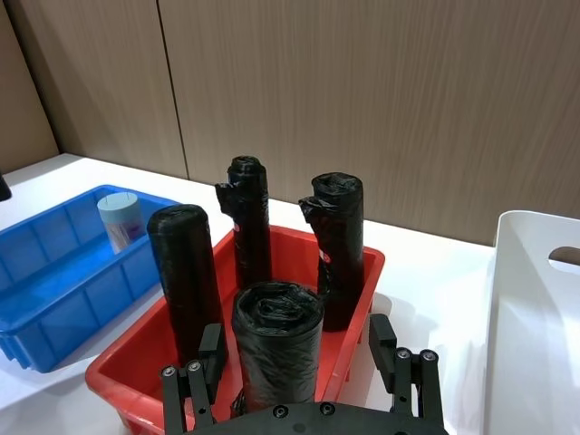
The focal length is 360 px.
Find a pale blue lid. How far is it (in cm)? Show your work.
Pixel: (120, 220)
Edge pixels: (99, 211), (137, 204)
Apparent span = sqrt((137 - 99)^2 + (211 - 204)^2) = 39 px
Physical span ≈ 4.6 cm
Distance from the camera = focal length * physical span / apparent span = 360 * 4.6 / 39 = 42.5 cm
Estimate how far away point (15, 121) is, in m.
0.744
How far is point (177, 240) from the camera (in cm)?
25.8
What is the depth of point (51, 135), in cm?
81.6
